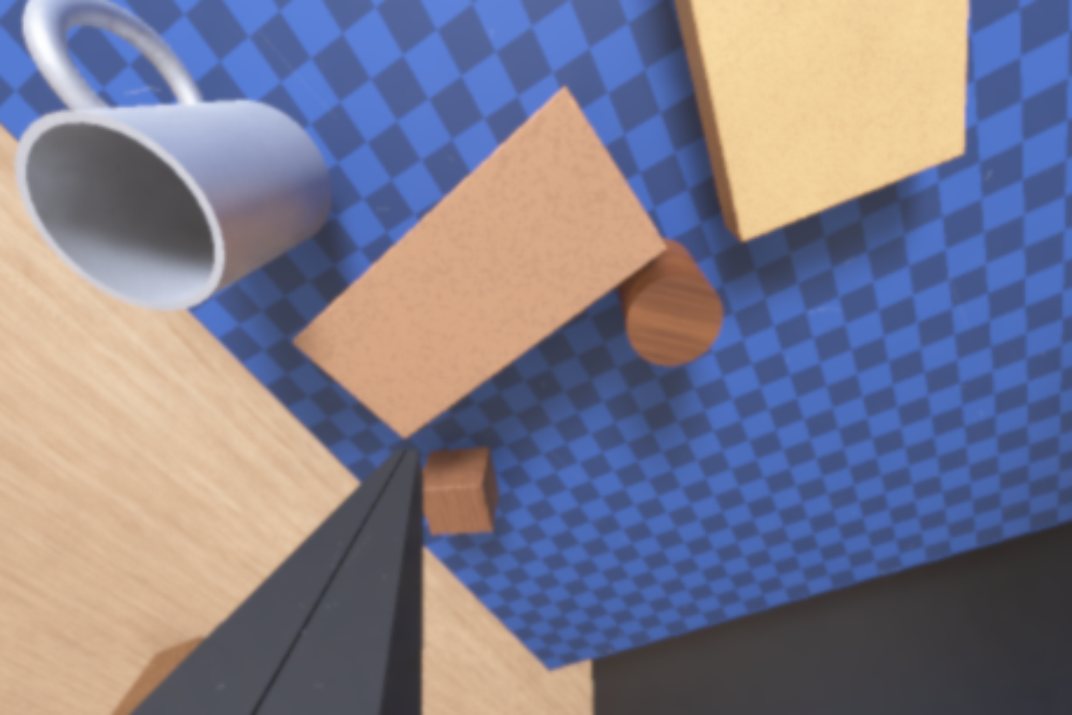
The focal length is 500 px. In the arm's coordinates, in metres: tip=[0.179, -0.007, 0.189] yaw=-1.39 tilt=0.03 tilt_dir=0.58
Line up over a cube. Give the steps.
Cube: at (461, 491)
Going straight down, the gripper lands at: (472, 314)
Gap right in the picture ≈ -0.024 m
Gap up in the picture ≈ -0.127 m
Picture right, in the arm's axes = (cos(yaw), sin(yaw)) = (cos(-1.39), sin(-1.39)) = (0.180, -0.984)
Picture up, in the arm's axes = (-sin(yaw), cos(yaw)) = (0.984, 0.180)
Move = gap right × picture right + gap up × picture up = -0.024 × (0.180, -0.984) + (-0.127) × (0.984, 0.180) = (-0.129, 0.001) m
New position = tip + move = (0.179, -0.007) + (-0.129, 0.001) = (0.050, -0.006) m
Length of the move = √((-0.129)² + 0.001²) = 0.129 m
Lined up already (within 0.02 m)? 0.129 ≥ 0.02, so no
